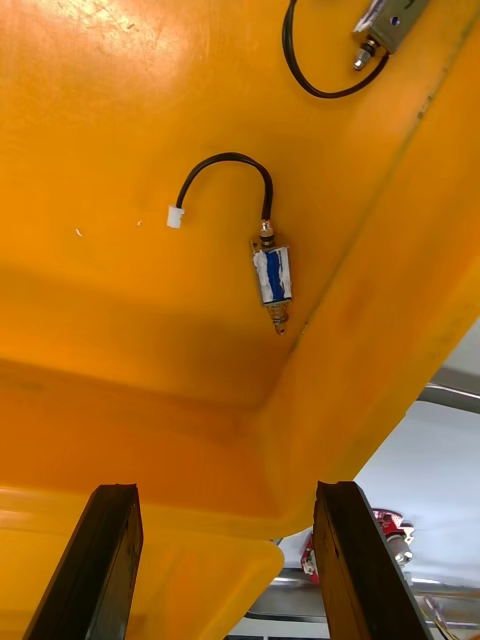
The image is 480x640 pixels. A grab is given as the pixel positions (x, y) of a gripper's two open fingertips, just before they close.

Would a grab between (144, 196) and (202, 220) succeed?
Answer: Yes

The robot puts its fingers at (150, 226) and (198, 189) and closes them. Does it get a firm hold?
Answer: No

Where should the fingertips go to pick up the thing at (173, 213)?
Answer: [[157, 160], [216, 204]]

